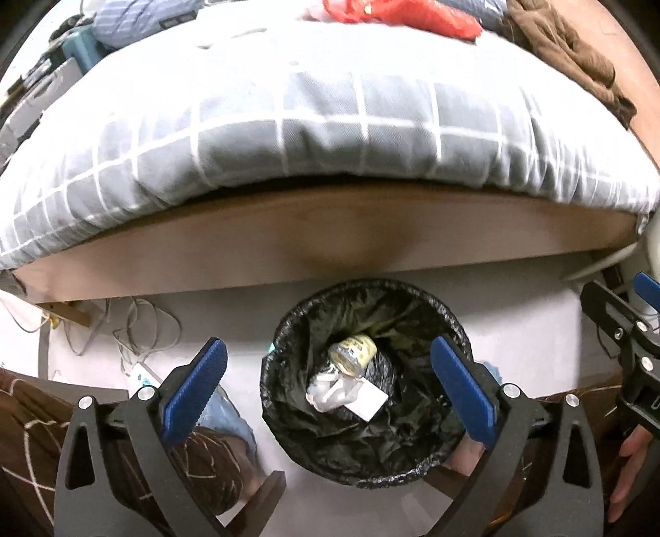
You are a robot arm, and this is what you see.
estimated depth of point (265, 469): 43.8 cm
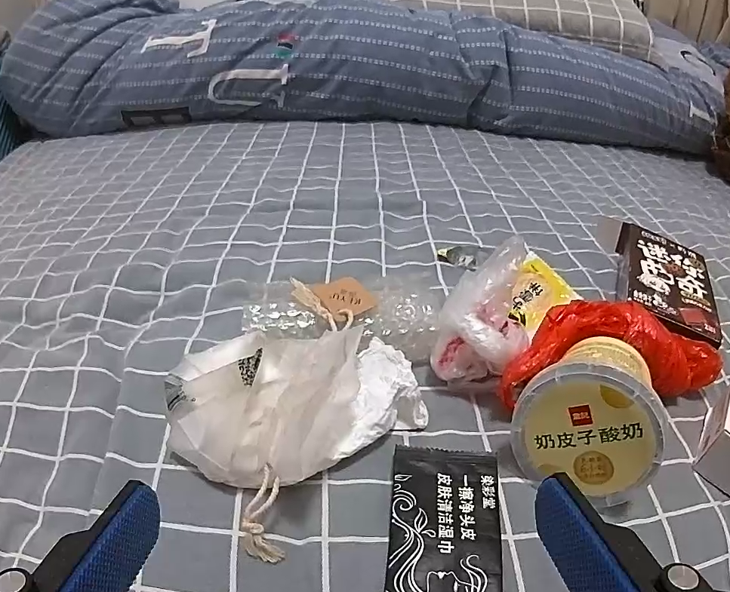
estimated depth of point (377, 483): 23.9 cm
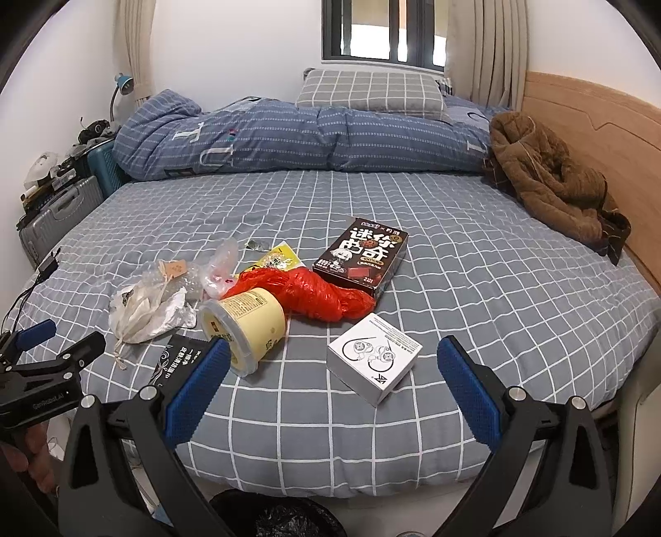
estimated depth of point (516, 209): 64.1 cm
